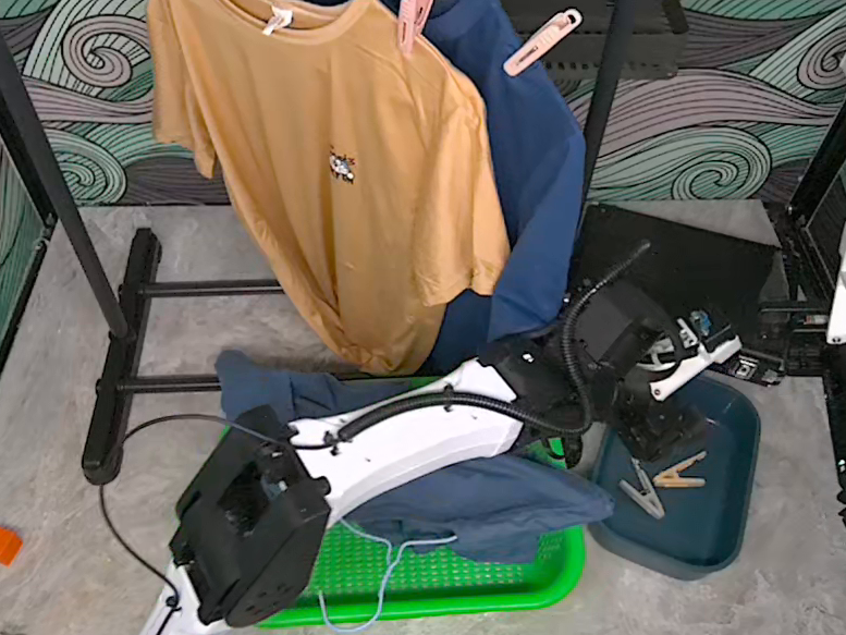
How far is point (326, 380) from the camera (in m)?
0.90
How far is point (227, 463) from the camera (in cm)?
53.3
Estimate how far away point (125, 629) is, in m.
0.84
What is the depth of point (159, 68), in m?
0.88
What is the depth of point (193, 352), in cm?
106.6
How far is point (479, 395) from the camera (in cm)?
59.7
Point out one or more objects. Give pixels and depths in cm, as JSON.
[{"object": "white grey clothespin", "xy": [646, 493], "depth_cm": 91.8}, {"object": "black clothes rack", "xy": [118, 385], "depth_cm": 98.8}, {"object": "pink white clothespin", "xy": [531, 49], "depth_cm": 59.7}]
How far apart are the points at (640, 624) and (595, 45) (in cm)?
59.9
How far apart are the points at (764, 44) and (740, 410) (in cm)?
49.8
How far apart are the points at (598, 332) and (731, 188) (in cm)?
73.7
